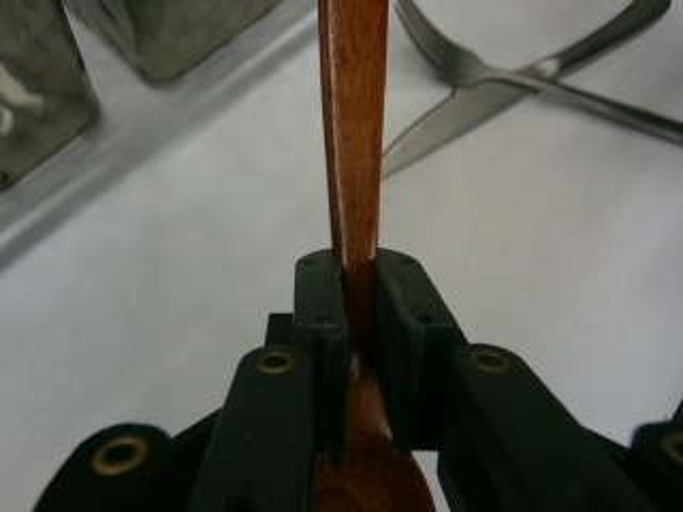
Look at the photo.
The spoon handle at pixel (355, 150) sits 3.4 inches from the camera.
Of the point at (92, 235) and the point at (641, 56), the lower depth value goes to the point at (92, 235).
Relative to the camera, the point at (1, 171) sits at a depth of 5.9 inches.
